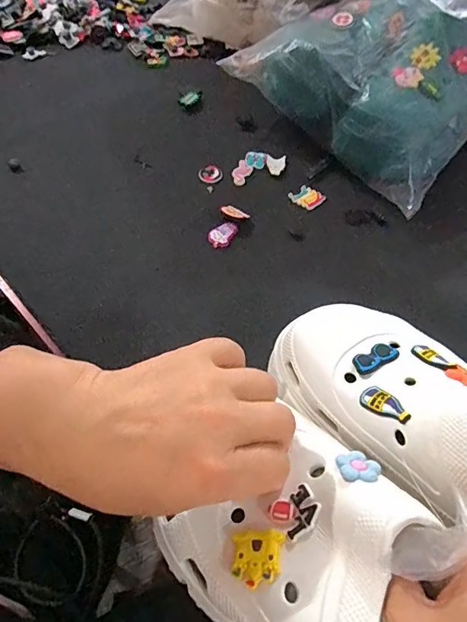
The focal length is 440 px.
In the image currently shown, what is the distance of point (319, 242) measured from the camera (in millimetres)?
445

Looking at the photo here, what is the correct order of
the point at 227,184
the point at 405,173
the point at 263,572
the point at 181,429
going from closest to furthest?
the point at 181,429 → the point at 263,572 → the point at 405,173 → the point at 227,184

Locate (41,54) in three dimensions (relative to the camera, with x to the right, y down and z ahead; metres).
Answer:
(-0.274, -0.366, 0.627)

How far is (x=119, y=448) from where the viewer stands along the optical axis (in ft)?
0.63

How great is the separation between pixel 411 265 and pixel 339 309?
167 mm

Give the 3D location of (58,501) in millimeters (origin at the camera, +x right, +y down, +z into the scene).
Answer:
(-191, 209, 482)

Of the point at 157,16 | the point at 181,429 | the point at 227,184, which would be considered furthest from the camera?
the point at 157,16

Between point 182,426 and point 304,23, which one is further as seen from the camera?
point 304,23

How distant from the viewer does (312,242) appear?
44.6cm

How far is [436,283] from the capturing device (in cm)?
42.4

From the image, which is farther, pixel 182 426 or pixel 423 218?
pixel 423 218

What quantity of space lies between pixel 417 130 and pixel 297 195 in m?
0.13

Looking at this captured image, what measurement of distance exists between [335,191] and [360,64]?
0.406ft

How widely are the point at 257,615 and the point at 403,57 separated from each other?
48.5 cm

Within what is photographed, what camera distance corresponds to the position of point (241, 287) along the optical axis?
1.365ft

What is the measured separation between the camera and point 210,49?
633mm

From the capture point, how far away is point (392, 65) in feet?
1.43

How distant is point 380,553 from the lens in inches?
7.85

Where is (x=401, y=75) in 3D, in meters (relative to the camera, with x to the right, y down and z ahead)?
(0.165, -0.231, 0.433)

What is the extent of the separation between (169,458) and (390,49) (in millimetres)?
451

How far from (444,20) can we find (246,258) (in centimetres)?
30.7

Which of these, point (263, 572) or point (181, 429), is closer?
point (181, 429)

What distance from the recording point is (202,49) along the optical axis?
633 millimetres
